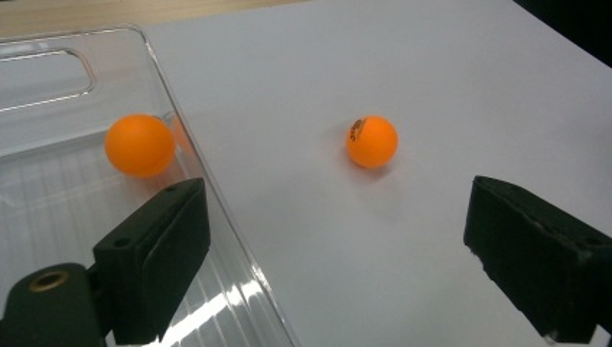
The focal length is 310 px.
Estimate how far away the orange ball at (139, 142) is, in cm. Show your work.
Actual size ≈ 3.8 cm
Edge pixels: (139, 114), (139, 177)
Size in pixels = 177 - 114 = 63 px
Depth = focal length * actual size / size in pixels = 310 * 3.8 / 63 = 18.7 cm
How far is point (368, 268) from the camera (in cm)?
21.1
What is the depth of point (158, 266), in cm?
6.7
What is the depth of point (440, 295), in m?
0.210
